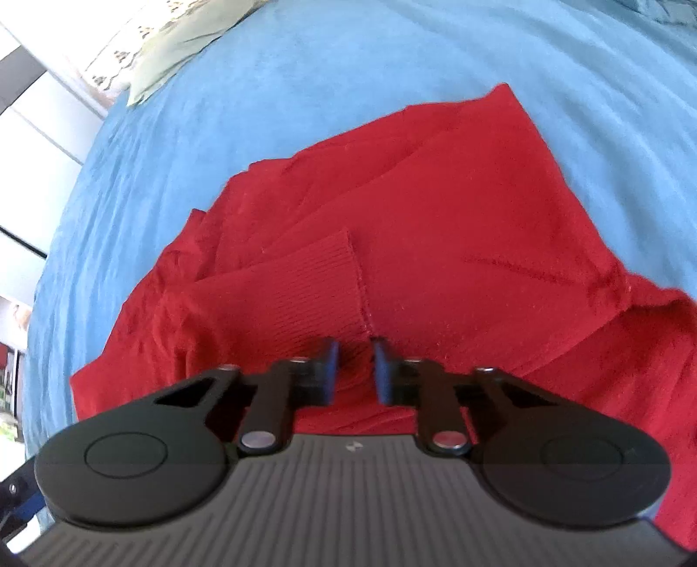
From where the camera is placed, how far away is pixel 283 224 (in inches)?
7.90

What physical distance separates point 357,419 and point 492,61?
0.282 metres

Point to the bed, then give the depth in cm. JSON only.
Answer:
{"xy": [261, 87], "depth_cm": 37.6}

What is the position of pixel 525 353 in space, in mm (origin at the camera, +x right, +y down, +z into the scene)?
(70, 29, 118)

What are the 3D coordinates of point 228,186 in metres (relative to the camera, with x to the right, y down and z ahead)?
(-0.114, -0.087, 0.267)

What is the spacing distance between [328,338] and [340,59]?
1.116 ft

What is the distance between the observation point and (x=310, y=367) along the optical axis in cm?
9.9

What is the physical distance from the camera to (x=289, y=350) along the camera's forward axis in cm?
15.3

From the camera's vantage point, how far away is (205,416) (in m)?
0.064

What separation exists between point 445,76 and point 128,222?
0.432 meters

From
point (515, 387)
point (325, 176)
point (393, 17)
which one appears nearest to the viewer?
point (515, 387)

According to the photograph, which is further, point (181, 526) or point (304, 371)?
point (304, 371)

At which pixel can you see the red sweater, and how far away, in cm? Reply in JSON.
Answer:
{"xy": [435, 209], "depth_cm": 16.3}

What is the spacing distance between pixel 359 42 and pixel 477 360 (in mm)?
391

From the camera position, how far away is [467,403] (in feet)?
0.279

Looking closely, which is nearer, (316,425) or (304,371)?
(304,371)

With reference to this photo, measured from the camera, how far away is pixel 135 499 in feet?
0.118

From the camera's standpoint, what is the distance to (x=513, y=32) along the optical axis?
0.211 metres

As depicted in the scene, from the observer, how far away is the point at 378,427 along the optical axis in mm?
129
